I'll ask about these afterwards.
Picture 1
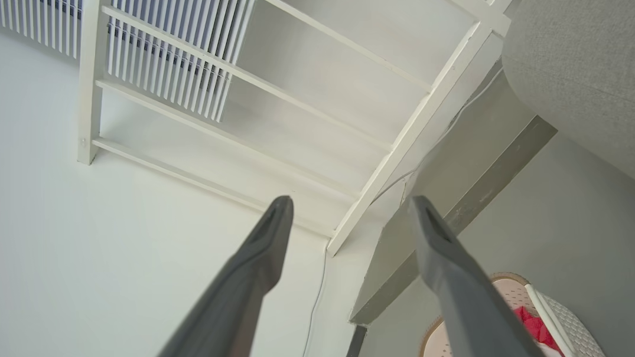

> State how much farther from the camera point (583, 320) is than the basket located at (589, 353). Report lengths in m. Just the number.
0.077
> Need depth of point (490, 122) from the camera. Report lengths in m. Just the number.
0.718
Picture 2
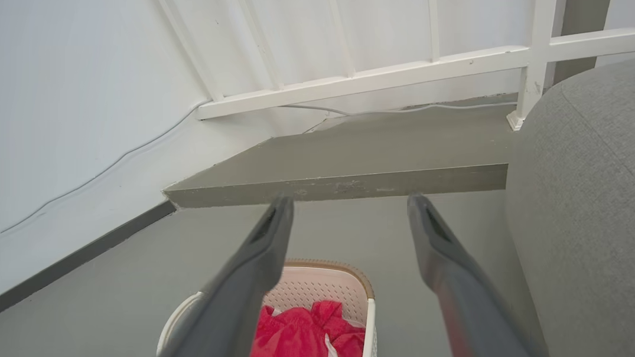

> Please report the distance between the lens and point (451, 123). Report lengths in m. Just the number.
0.721
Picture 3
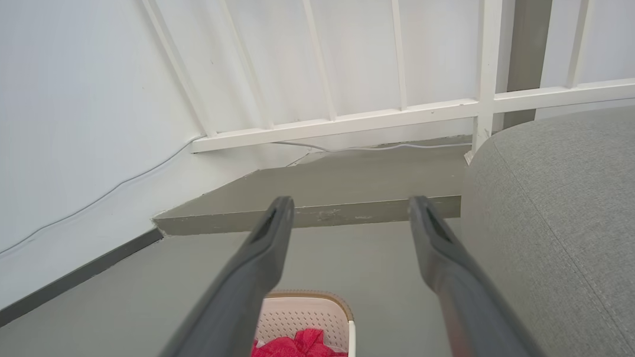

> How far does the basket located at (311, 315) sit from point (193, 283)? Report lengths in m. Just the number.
0.405
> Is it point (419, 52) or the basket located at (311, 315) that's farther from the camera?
point (419, 52)
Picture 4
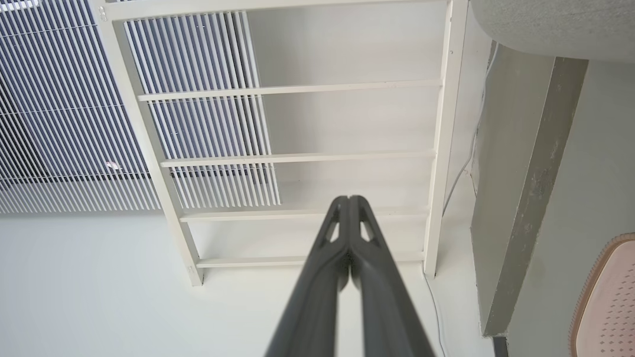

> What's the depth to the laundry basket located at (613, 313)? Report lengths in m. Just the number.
0.382
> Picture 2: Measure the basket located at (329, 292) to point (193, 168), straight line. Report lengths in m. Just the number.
0.636
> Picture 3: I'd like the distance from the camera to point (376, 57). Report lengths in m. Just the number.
0.899
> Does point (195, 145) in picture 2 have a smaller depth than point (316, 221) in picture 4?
Yep
